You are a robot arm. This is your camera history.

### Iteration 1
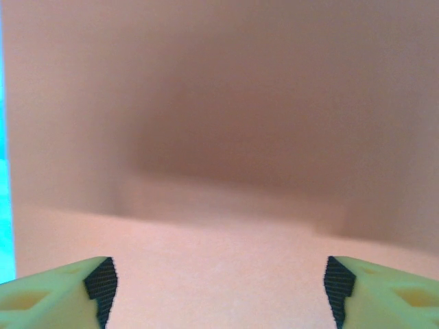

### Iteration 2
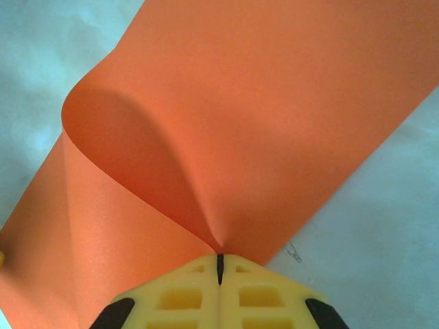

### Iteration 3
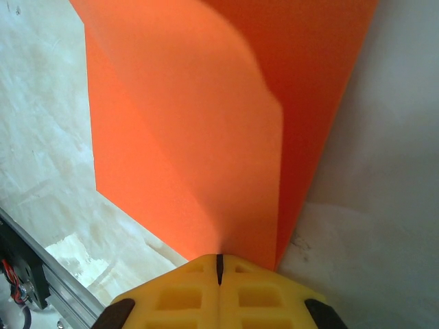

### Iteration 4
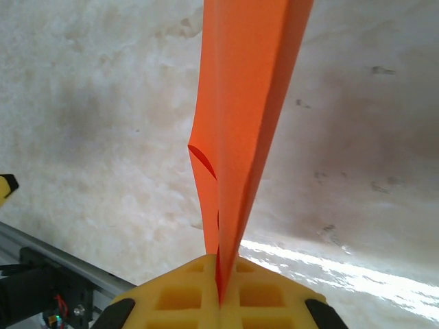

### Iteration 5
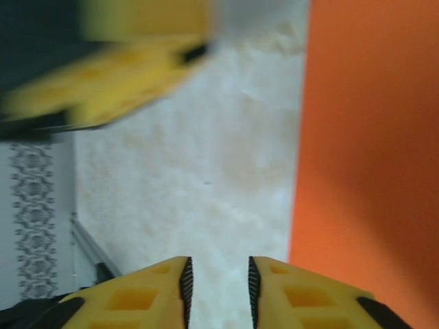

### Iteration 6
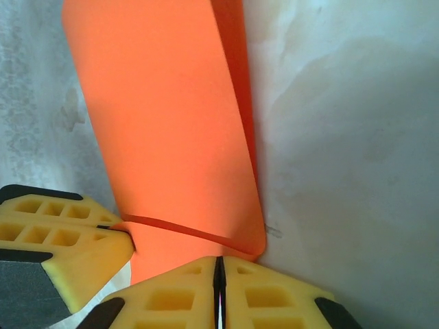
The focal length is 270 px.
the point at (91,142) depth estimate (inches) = 6.6
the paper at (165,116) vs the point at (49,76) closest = paper at (165,116)
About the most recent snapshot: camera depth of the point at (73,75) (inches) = 6.7
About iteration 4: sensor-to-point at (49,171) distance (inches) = 16.1
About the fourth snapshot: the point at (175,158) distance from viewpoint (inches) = 10.6
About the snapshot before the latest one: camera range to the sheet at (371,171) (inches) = 4.9
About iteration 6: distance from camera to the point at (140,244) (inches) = 5.4
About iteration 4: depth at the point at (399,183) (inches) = 6.6
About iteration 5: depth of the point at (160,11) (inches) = 2.6
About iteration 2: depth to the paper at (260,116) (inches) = 3.5
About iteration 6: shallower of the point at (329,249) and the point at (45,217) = point at (329,249)
